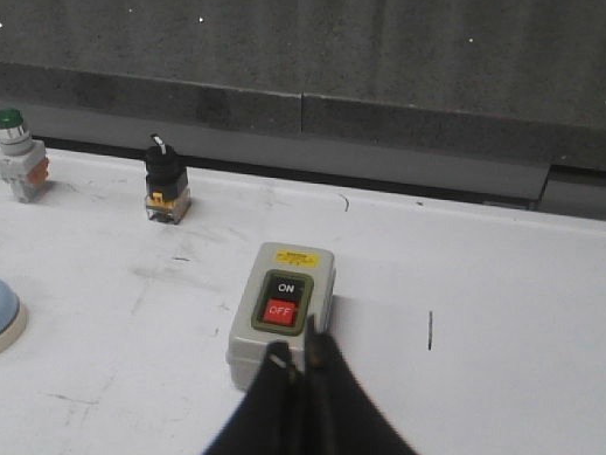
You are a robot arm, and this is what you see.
Operator: Give the depth of pixel [388, 193] relative to the camera. Measure in millimetres. Number only.
Robot: 558
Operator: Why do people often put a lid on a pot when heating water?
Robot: A lid traps heat, so the water boils sooner.
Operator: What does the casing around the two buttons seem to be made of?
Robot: It looks like hard plastic.
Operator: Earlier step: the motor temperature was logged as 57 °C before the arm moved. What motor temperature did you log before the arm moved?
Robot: I logged a motor temperature of 57 °C.
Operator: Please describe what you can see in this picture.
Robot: A grey box with black ON and red OFF buttons sits on a white surface in front of my dark gripper, with two small capped parts and part of a round blue-topped object to the left and a dark ledge behind.
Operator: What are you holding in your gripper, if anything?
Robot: Nothing that I can see
Operator: What distance separates pixel [115, 228] from the camera? Measure in millimetres. Number only.
Robot: 504
Operator: does pixel [178, 318] exceed 260 mm in distance from the camera
Write 1 for yes and 0 for no.
Robot: 1
Operator: What's the camera's distance to the grey switch box seen at [283, 323]? Measure in millimetres. Number only.
Robot: 355
